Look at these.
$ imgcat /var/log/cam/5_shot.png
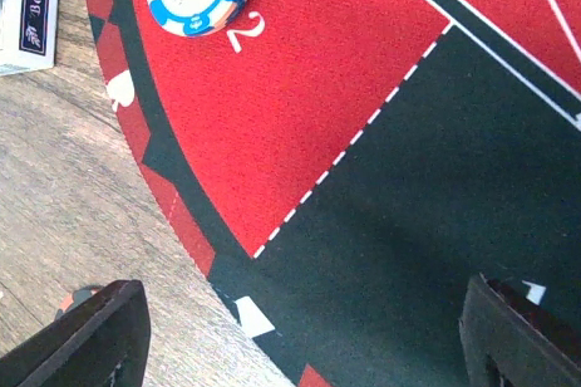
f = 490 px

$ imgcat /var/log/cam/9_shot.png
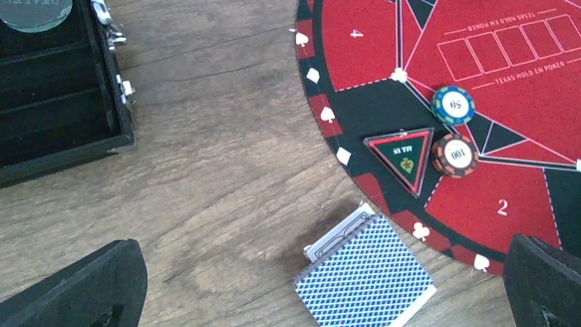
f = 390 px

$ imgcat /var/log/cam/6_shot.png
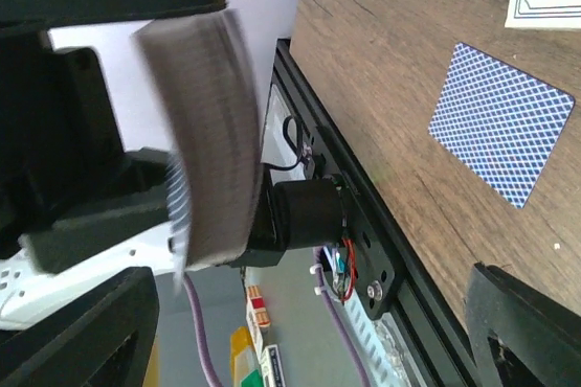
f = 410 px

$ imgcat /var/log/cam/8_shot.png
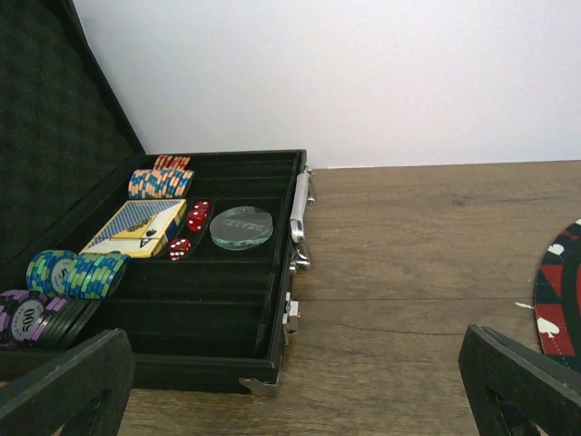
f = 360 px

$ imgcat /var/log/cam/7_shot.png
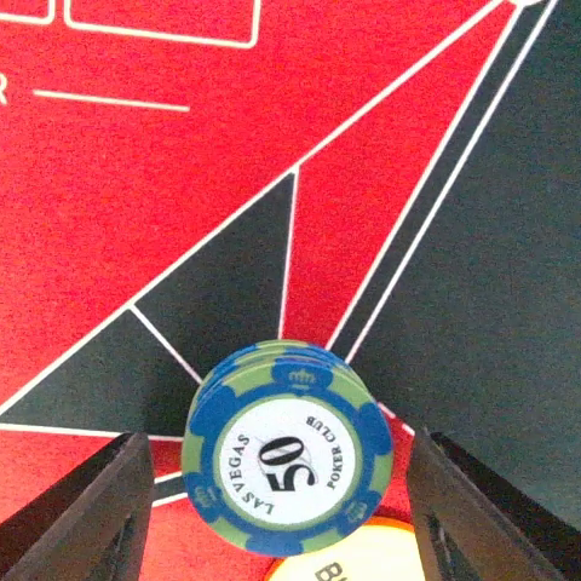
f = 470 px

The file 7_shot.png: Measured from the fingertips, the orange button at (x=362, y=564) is 3.3 centimetres away.
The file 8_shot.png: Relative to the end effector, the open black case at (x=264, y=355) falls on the left.
